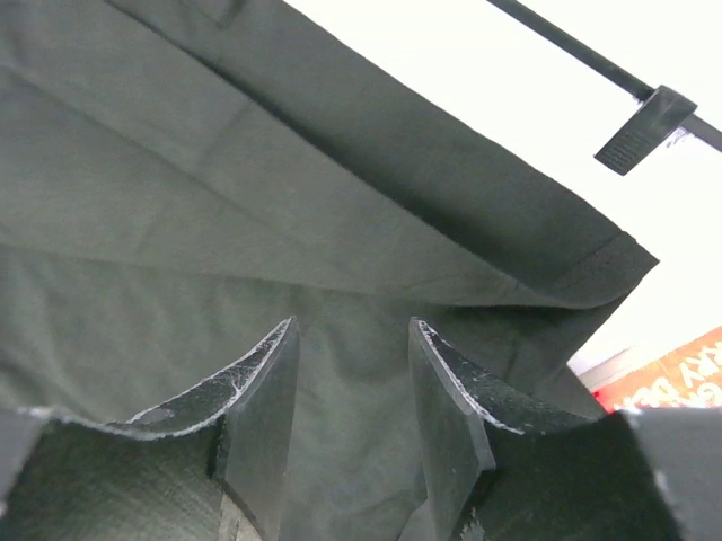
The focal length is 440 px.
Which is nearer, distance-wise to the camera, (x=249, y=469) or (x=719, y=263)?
(x=249, y=469)

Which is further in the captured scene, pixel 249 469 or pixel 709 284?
pixel 709 284

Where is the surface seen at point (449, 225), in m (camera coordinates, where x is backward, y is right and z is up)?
(-0.190, 0.039, 0.020)

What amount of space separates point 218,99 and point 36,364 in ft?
0.714

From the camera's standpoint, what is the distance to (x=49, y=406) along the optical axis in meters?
0.294

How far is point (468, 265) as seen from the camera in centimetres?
18.7

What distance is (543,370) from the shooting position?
0.175m

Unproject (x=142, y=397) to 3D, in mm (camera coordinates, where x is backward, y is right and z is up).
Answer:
(-272, -134, -78)

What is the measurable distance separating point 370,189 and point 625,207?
0.352 ft

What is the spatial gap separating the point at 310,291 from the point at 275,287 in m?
0.019

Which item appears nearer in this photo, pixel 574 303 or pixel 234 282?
pixel 574 303

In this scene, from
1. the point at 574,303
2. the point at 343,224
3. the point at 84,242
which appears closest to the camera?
the point at 574,303

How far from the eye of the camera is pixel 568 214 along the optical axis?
175mm

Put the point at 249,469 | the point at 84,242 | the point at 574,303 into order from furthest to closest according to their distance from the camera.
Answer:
the point at 84,242 > the point at 574,303 > the point at 249,469

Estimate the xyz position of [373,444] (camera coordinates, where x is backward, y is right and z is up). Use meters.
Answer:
(-0.226, 0.008, -0.089)

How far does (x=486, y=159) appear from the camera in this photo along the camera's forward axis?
18.4cm

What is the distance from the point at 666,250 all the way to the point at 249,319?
0.197 meters

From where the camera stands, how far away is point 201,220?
0.228 meters

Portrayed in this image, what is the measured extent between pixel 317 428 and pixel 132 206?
0.513ft

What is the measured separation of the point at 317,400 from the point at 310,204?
0.346ft

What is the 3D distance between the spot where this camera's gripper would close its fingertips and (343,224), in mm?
75

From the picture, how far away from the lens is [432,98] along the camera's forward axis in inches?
7.34

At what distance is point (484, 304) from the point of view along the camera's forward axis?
187 millimetres

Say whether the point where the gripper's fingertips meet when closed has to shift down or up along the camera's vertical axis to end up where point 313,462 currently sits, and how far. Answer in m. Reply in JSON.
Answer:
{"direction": "down", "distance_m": 0.086}

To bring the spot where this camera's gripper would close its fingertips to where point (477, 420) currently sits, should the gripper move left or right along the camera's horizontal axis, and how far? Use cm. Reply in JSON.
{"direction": "right", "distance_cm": 2.1}

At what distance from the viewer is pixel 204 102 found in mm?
210

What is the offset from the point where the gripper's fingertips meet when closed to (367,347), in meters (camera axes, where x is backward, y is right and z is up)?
(-0.076, 0.006, -0.018)
